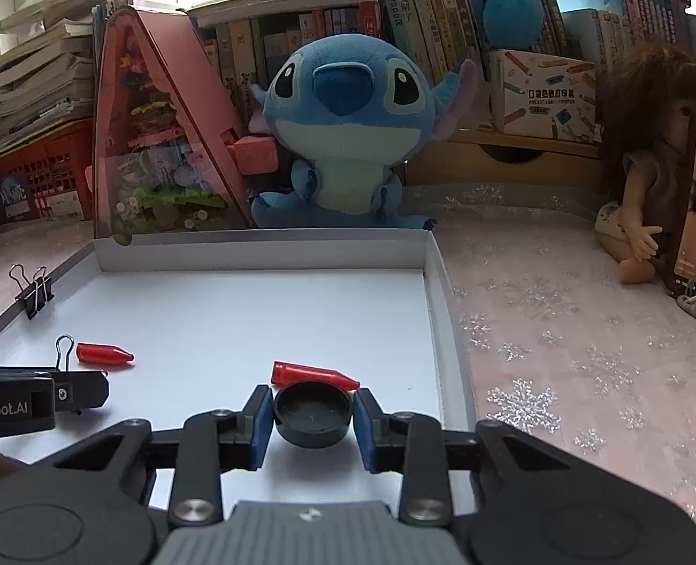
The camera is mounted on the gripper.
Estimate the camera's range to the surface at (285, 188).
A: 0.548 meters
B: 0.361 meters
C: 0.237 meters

B

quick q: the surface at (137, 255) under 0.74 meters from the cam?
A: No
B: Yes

B

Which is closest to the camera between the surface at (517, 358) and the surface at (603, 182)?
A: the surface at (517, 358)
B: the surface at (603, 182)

A

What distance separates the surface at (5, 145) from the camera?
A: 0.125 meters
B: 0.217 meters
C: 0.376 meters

C

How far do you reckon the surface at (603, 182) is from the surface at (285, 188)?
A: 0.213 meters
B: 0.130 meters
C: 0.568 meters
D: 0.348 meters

D

